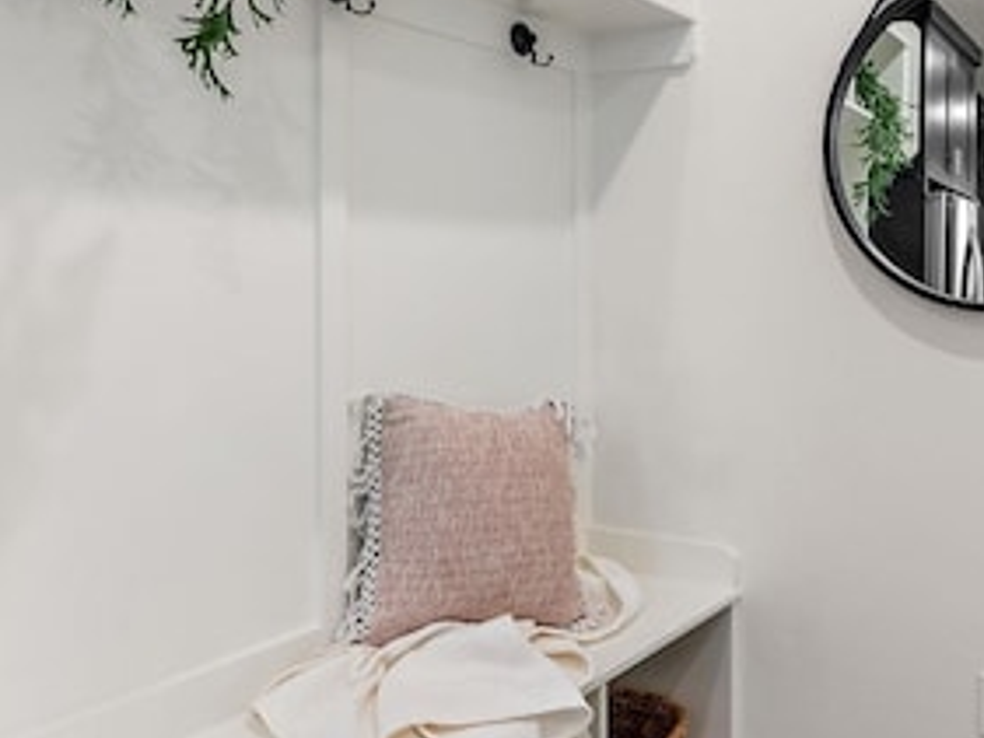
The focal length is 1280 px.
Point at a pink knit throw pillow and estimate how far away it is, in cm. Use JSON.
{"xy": [460, 519], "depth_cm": 178.2}
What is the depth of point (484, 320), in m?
2.021
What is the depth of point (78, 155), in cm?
143.5
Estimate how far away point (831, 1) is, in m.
2.029
